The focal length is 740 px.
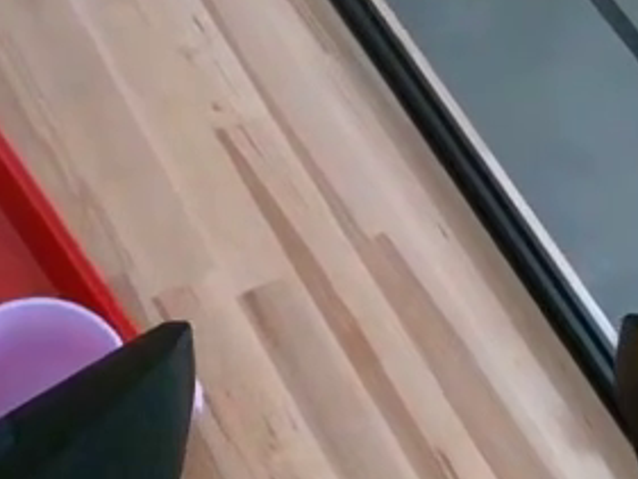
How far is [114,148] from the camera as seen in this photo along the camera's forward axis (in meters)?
0.480

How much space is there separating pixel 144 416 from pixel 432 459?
15.42 inches

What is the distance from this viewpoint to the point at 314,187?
1.652 feet

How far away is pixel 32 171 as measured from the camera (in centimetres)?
46.1

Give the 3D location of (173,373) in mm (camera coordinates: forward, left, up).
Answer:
(94, 18, -17)

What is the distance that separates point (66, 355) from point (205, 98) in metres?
0.219

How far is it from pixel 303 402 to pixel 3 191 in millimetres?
218

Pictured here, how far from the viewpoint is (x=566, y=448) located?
470 millimetres

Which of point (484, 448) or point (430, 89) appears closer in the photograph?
point (484, 448)

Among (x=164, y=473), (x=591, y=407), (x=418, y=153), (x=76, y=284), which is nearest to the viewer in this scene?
(x=164, y=473)

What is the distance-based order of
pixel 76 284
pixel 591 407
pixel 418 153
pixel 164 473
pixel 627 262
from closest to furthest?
pixel 164 473
pixel 76 284
pixel 591 407
pixel 418 153
pixel 627 262

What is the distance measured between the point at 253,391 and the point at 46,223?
15.5 centimetres

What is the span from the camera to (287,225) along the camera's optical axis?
48.7cm

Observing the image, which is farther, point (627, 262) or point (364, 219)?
point (627, 262)

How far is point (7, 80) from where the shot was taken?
0.482 metres

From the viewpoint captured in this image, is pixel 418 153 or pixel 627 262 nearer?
pixel 418 153

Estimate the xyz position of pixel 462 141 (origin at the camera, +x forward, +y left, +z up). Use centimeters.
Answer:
(53.5, -10.4, 7.1)

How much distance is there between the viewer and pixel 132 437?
81mm

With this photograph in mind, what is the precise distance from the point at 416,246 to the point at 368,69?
0.146 m

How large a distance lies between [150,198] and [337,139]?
13.8cm

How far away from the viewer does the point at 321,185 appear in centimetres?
50.6

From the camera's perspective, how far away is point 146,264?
0.454 m

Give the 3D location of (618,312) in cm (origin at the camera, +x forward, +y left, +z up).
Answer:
(152.9, -62.6, -15.1)
